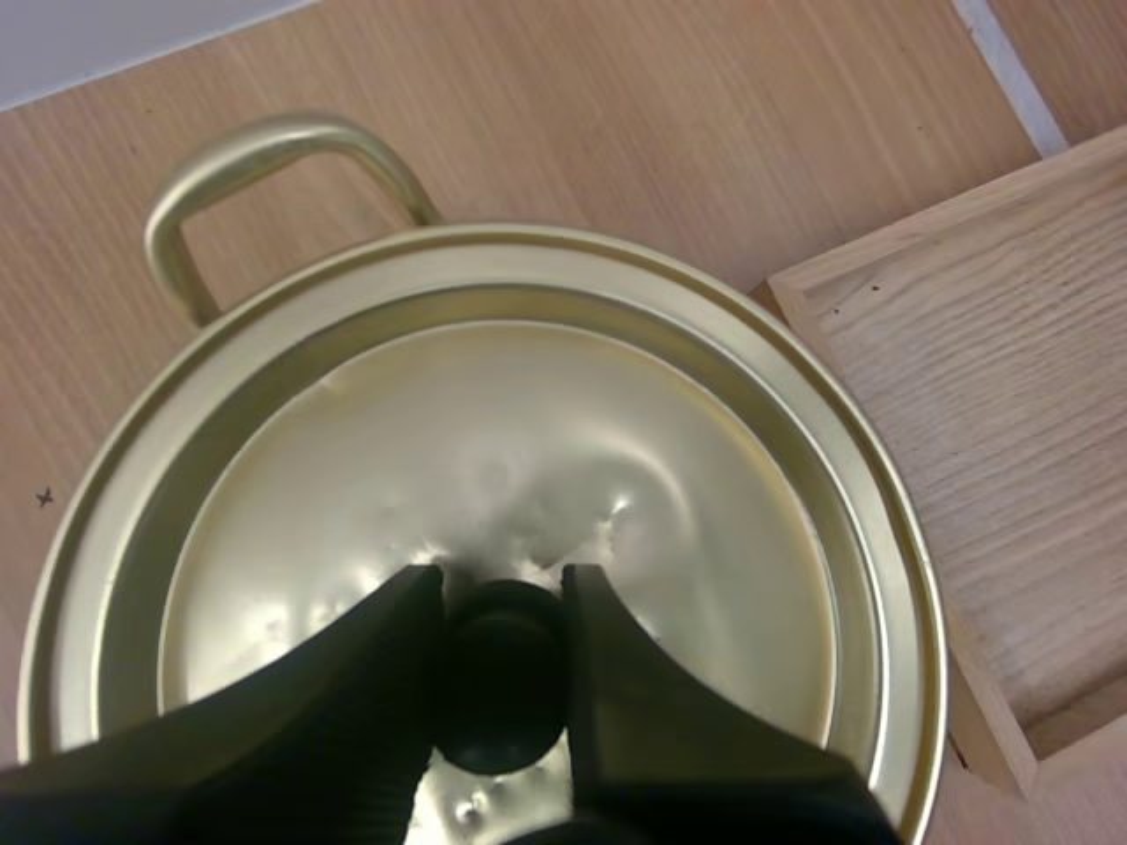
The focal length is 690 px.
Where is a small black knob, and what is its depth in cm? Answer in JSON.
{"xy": [500, 692], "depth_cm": 11.4}
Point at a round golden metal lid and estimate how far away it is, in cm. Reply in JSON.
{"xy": [529, 423], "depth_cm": 14.0}
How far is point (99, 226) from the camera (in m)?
0.20
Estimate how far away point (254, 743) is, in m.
0.06
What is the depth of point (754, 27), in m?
0.23
